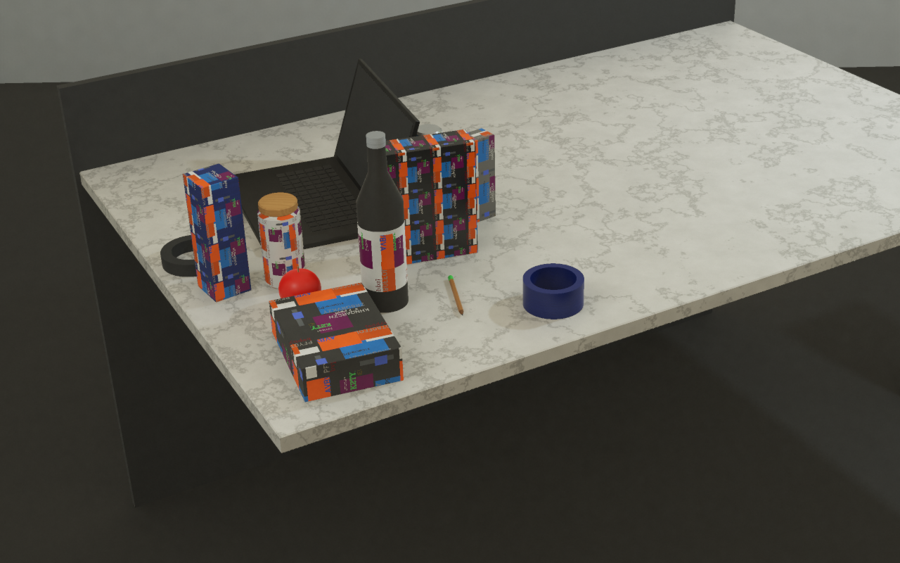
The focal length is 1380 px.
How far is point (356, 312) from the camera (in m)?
2.153
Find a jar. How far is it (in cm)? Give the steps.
Position in the image: (280, 236)
Opposite edges: (276, 192), (285, 273)
Span in the image = sqrt((285 - 276)**2 + (273 - 192)**2) = 81 px
True span ~ 13.6 cm
Depth = focal length * true span / span in the image = 1380 * 13.6 / 81 = 231.7 cm
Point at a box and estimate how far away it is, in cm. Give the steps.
Position in the image: (217, 231)
Opposite edges: (209, 166), (227, 298)
Span in the image = sqrt((227 - 209)**2 + (298 - 166)**2) = 133 px
True span ~ 22.5 cm
Depth = focal length * true span / span in the image = 1380 * 22.5 / 133 = 233.5 cm
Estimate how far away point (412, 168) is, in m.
2.318
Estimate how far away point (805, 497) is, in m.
3.161
